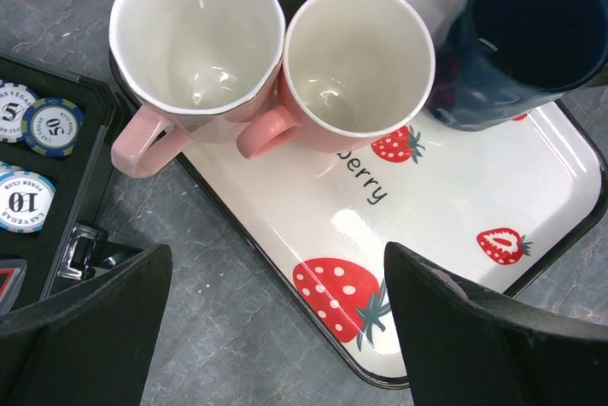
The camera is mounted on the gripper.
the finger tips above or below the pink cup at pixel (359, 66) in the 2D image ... Below.
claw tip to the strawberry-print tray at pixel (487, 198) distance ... 23 centimetres.
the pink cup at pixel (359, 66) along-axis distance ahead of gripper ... 15 centimetres.
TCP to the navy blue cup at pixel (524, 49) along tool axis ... 17 centimetres.
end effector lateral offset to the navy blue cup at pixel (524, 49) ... 18 centimetres right.
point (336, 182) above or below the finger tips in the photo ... Above.
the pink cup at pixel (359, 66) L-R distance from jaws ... 6 centimetres right.
